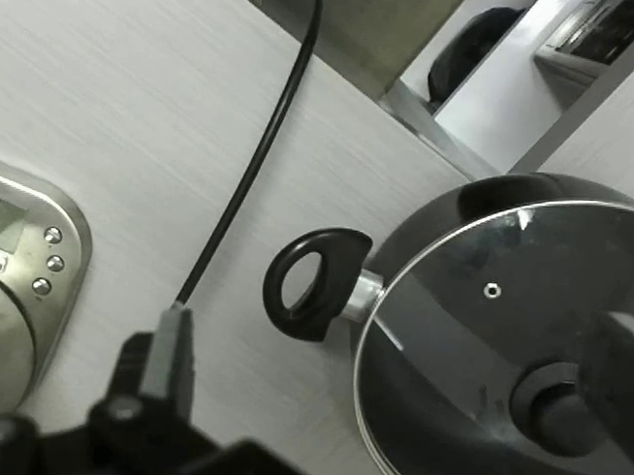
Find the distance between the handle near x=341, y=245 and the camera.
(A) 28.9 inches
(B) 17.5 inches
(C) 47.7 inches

B

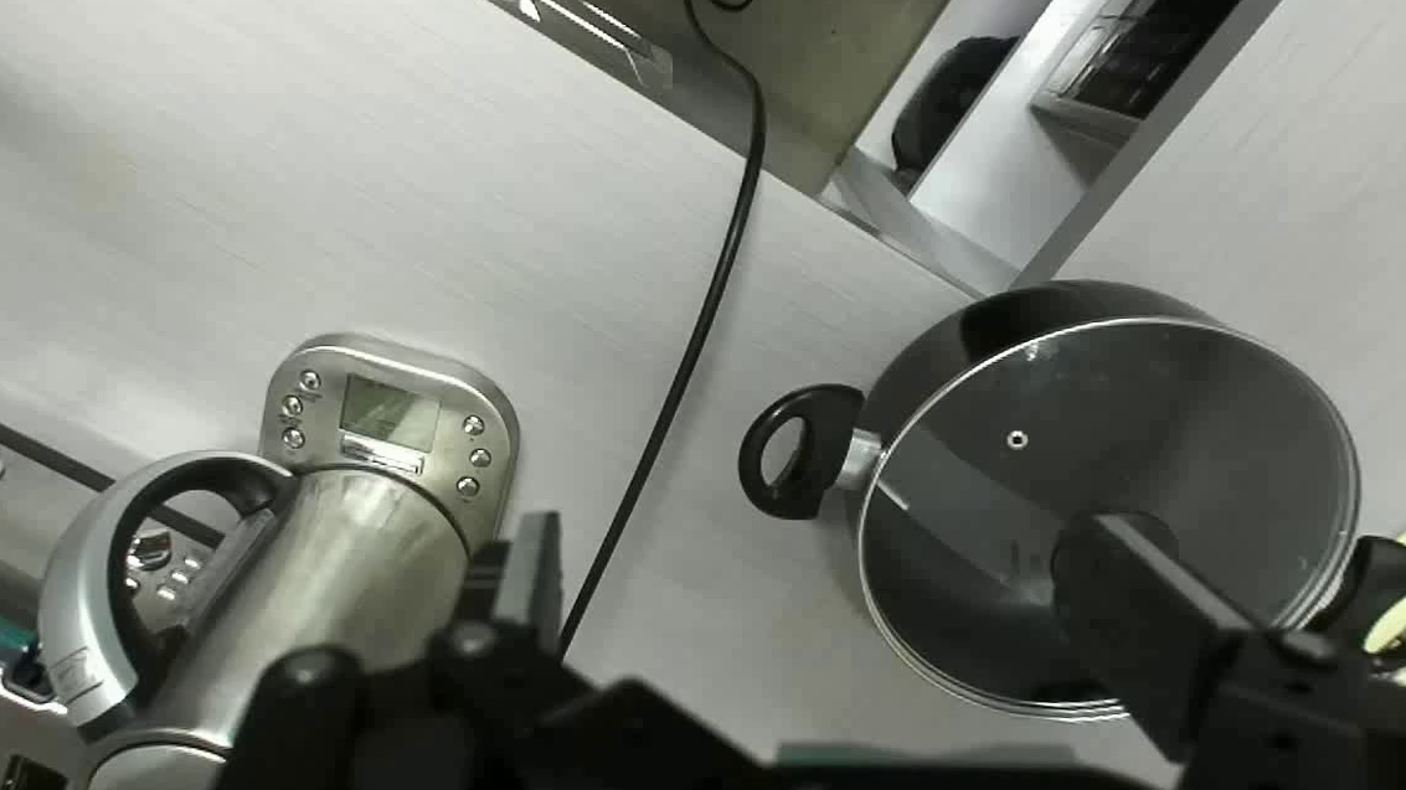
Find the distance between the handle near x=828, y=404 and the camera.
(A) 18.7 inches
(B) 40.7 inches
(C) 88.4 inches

A

